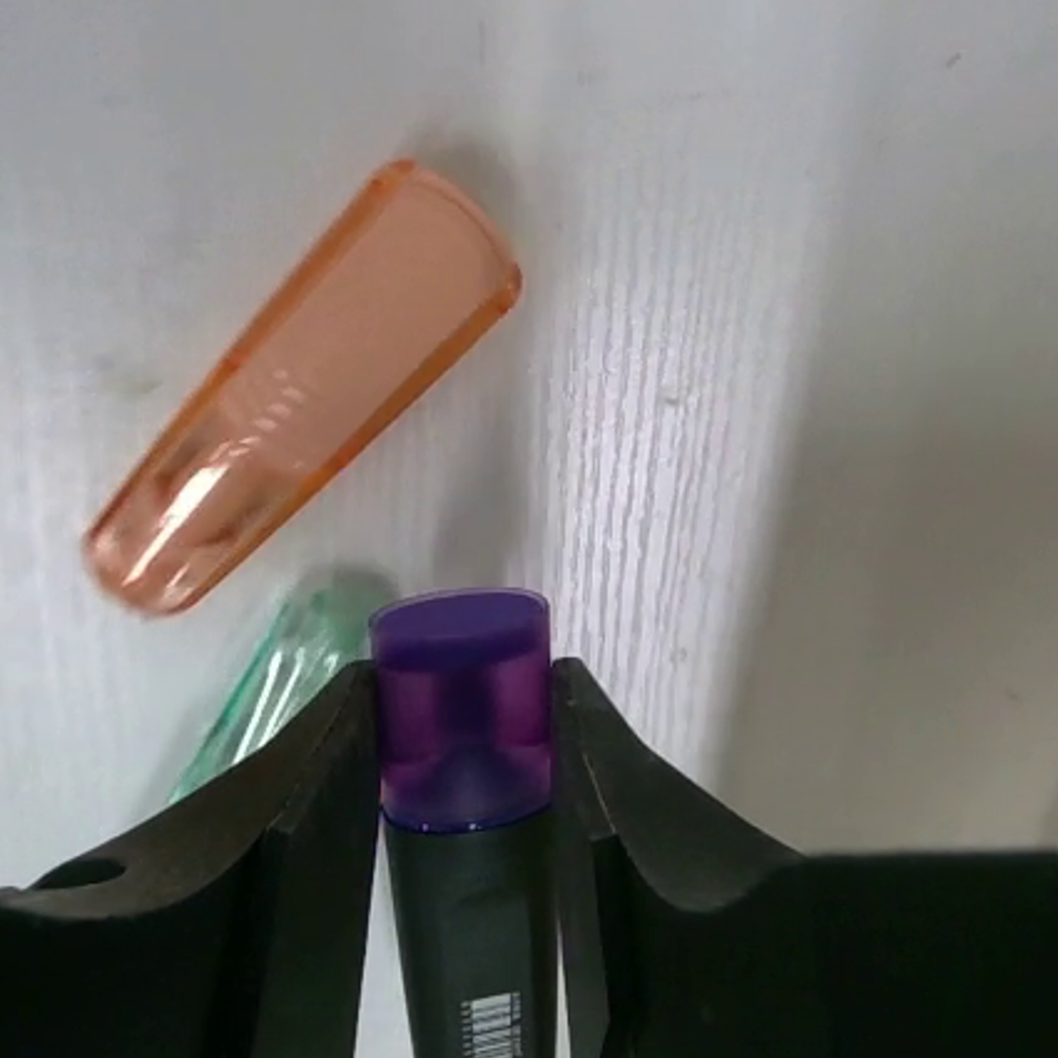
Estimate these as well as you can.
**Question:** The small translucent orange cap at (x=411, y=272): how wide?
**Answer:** 0.024 m

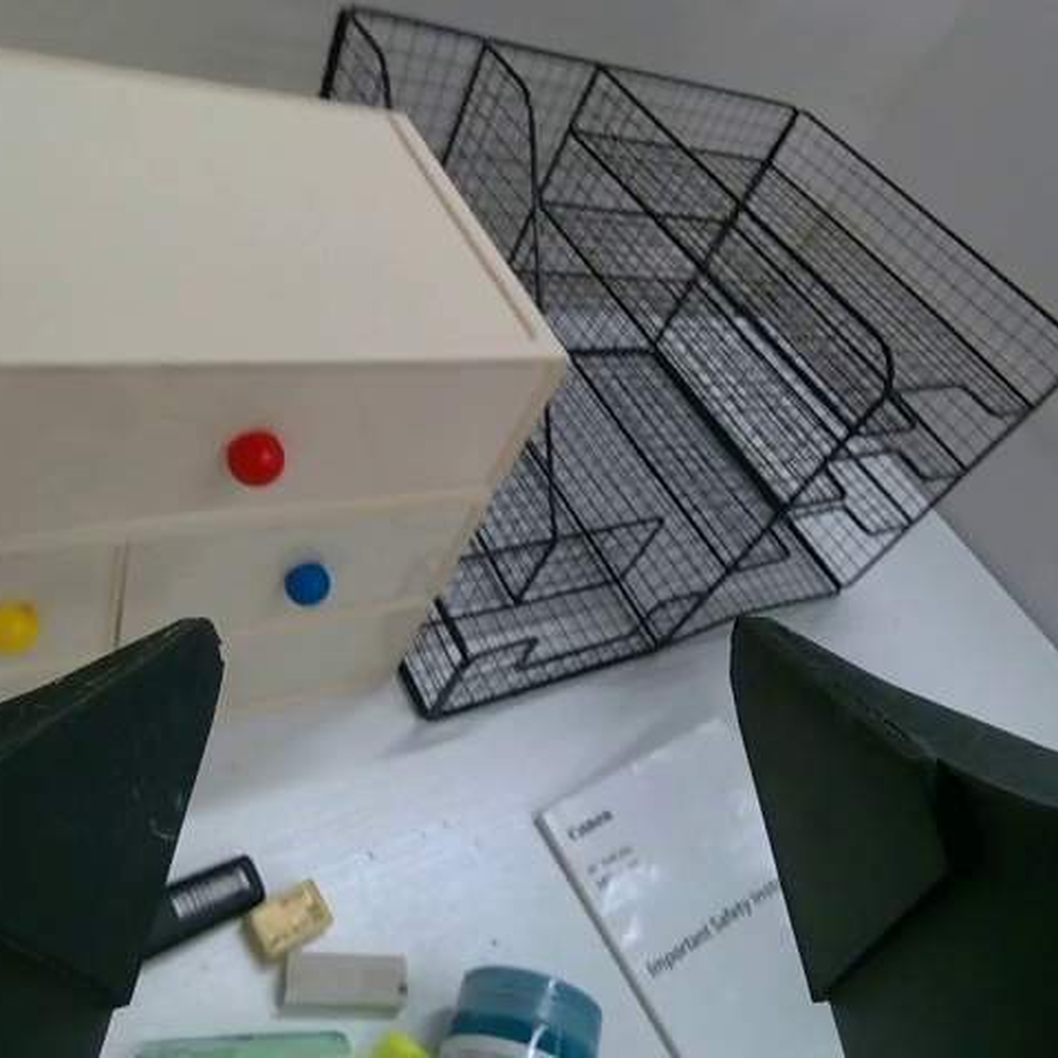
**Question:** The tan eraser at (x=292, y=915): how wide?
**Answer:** 0.023 m

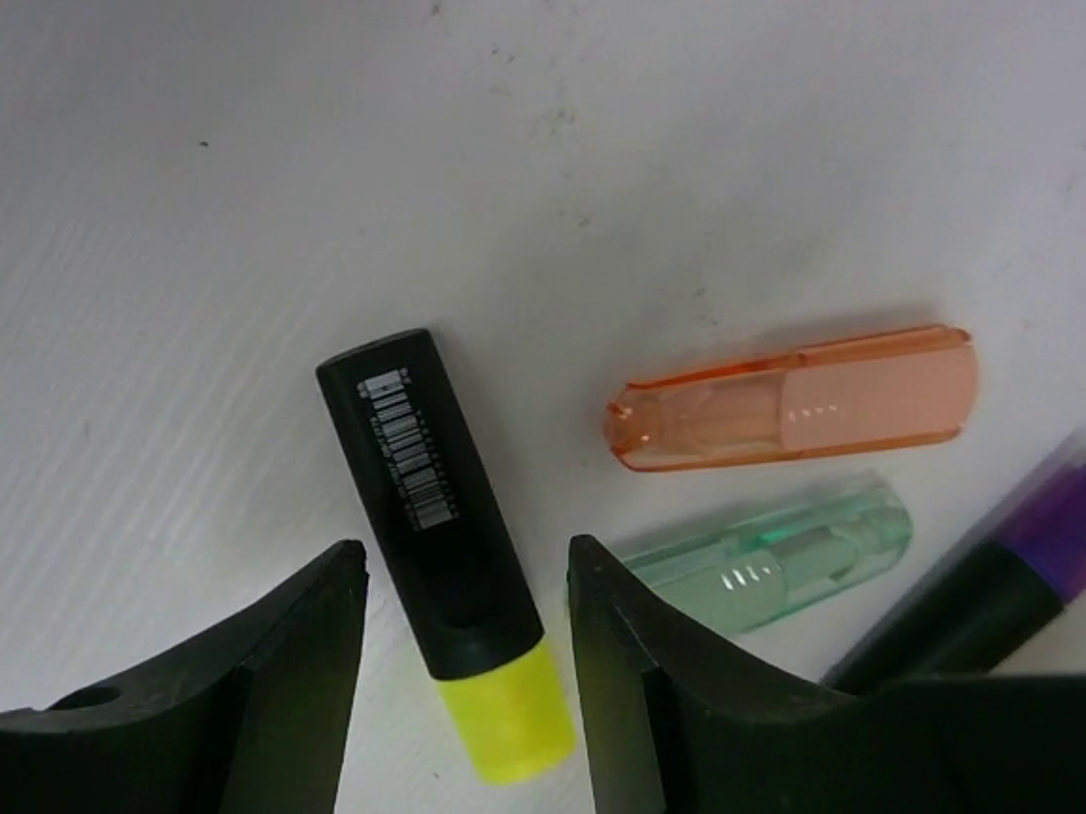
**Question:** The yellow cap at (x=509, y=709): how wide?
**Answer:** 0.024 m

